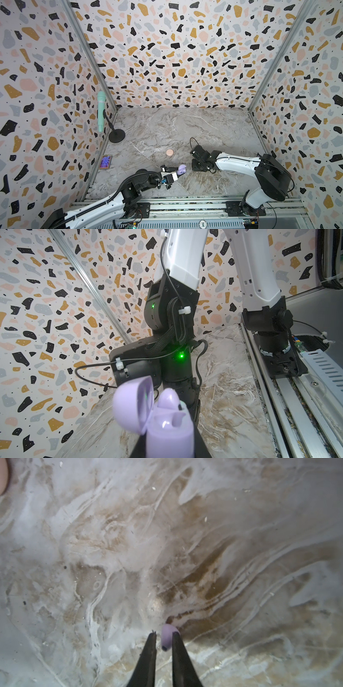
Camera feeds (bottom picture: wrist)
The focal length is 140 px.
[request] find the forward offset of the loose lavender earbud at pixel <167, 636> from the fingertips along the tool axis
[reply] 0.01 metres
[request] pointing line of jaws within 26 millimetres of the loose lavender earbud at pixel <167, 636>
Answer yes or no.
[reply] Yes
